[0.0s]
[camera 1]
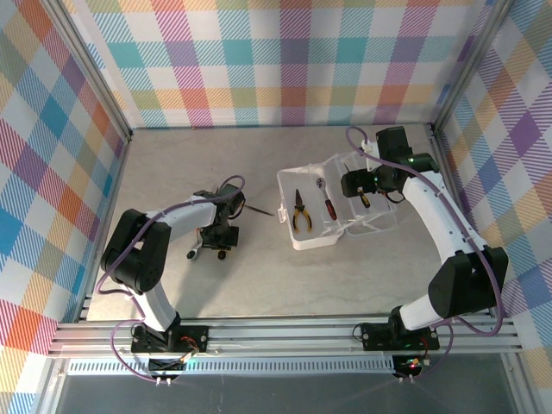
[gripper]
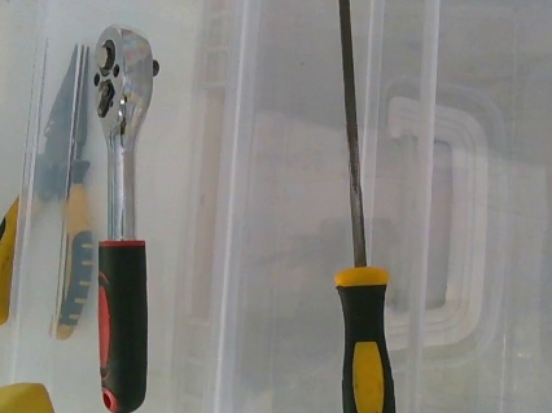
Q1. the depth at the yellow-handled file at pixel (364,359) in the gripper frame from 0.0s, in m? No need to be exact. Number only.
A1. 0.15

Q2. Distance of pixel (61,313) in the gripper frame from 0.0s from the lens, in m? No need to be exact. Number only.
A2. 0.28

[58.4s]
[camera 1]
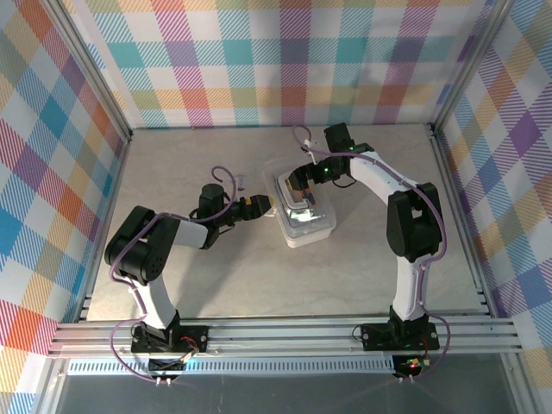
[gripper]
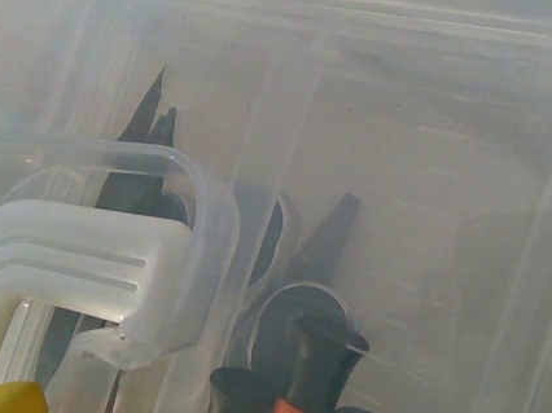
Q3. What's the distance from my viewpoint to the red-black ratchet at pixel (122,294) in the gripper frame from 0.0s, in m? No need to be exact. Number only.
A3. 0.20

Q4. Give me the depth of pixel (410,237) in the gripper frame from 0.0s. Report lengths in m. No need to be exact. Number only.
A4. 0.27

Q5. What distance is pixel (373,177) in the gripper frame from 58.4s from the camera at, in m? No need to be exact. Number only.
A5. 0.19

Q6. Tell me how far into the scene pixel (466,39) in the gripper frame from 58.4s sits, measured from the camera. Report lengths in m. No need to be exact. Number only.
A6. 0.19

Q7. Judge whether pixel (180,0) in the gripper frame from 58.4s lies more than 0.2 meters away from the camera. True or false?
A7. true

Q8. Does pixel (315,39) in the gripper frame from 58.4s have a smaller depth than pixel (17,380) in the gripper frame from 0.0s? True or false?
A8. true

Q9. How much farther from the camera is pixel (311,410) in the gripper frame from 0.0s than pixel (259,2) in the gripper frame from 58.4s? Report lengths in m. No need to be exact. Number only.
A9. 0.04

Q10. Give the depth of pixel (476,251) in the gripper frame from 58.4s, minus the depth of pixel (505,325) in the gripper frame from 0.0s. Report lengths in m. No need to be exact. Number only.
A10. -0.09

